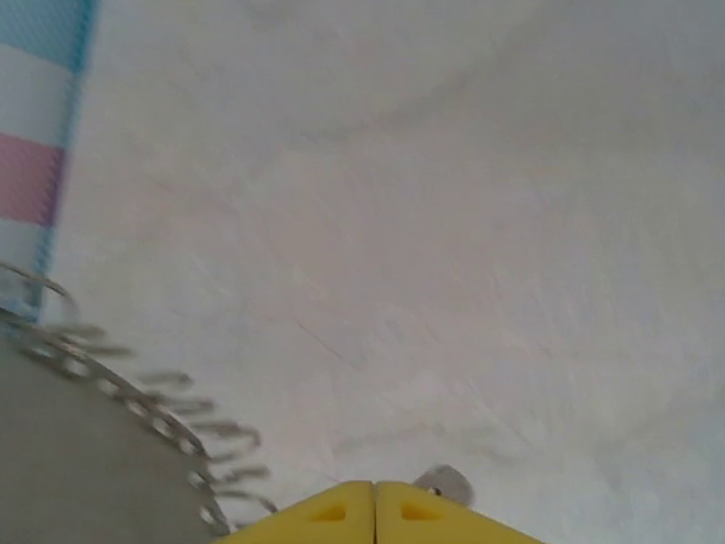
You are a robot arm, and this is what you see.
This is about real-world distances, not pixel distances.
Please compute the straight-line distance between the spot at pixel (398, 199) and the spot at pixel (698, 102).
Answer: 0.154 m
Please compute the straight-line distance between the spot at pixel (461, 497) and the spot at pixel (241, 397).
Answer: 0.173 m
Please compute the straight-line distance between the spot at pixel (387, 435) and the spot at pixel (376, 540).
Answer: 0.258 m
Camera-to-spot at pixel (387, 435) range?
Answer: 0.323 m
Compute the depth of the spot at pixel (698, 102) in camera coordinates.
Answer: 0.248 m
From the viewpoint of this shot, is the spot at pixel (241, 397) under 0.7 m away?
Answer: yes
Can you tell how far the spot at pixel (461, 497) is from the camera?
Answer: 0.291 m
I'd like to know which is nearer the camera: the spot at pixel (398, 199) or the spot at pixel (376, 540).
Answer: the spot at pixel (376, 540)
